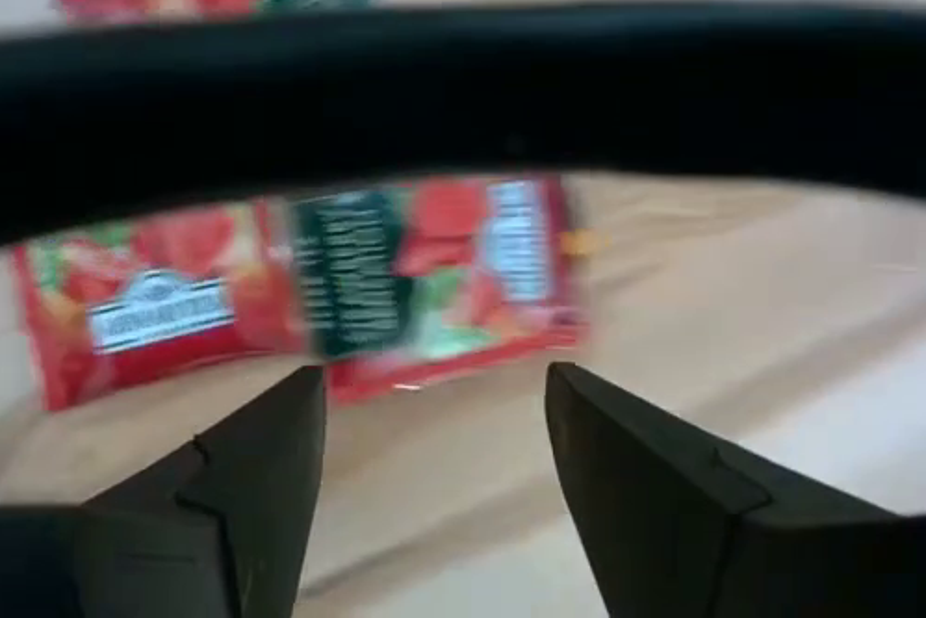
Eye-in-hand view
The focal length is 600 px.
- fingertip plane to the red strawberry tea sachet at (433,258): 0.07 m
